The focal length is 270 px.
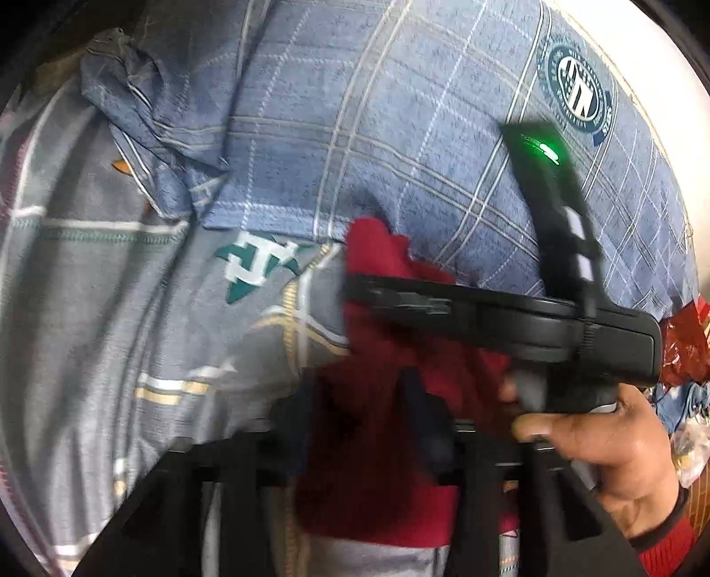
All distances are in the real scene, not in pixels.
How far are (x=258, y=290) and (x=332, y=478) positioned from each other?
0.455 ft

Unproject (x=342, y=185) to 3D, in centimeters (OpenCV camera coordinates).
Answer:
(-1.4, -10.5, 23.7)

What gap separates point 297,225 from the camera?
10.39 inches

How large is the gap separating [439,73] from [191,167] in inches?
9.58

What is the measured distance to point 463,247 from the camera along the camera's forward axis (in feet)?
0.934

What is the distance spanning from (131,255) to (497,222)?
0.341 metres

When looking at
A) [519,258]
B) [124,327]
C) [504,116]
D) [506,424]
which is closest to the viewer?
[506,424]

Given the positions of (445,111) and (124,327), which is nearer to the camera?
(124,327)

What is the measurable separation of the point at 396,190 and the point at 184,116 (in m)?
0.210

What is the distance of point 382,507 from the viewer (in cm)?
11.3

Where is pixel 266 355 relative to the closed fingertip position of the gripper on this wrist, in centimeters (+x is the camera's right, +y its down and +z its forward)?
(-5.6, -0.2, 3.3)

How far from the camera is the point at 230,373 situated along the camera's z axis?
148mm

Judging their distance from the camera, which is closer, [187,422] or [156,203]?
[187,422]

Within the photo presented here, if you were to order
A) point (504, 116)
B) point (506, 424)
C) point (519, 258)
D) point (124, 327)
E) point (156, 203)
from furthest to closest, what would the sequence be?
1. point (519, 258)
2. point (504, 116)
3. point (156, 203)
4. point (124, 327)
5. point (506, 424)

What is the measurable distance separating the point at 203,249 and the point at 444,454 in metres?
0.243

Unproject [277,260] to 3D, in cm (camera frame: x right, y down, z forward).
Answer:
(-6.9, -3.6, 23.1)

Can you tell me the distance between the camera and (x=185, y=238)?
0.716 feet

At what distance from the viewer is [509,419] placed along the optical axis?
0.112m

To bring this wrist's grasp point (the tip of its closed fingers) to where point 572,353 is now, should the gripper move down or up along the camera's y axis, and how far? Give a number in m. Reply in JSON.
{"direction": "up", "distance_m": 0.018}

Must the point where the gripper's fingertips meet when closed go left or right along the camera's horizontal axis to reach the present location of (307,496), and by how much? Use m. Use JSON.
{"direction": "left", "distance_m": 0.026}

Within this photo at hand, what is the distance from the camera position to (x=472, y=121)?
211mm

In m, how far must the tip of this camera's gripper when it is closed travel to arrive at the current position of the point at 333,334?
0.067

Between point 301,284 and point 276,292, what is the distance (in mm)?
22

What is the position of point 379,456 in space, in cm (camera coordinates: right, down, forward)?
(1.1, 7.9, 12.7)

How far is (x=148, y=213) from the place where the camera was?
17.2cm

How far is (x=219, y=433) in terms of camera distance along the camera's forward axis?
0.125 metres

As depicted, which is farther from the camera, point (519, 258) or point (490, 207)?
point (519, 258)
